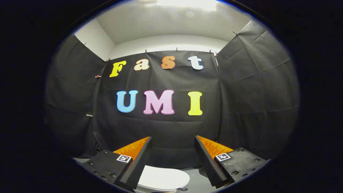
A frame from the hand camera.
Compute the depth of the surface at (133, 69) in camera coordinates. ~110.4 cm.
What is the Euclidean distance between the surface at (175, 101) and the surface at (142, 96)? ~39.7 cm.
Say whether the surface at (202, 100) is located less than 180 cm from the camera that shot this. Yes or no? Yes.
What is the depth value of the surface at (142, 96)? ~99.1 cm.
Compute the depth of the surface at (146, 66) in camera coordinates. ~110.4 cm.
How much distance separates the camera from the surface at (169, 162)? ~78.4 cm.
